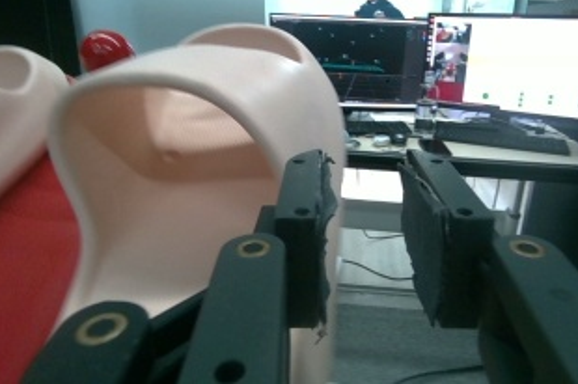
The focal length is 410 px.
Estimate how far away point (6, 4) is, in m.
1.394
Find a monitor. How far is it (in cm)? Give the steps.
Location: (515, 62)
Edges: (513, 113), (519, 14)
Span in the image = sqrt((519 - 513)**2 + (113 - 14)**2) = 99 px
Real span ~ 35.3 cm
Distance from the camera = focal length * real span / span in the image = 410 * 35.3 / 99 = 146.2 cm
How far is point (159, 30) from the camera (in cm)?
152.7
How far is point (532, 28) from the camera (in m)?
1.422
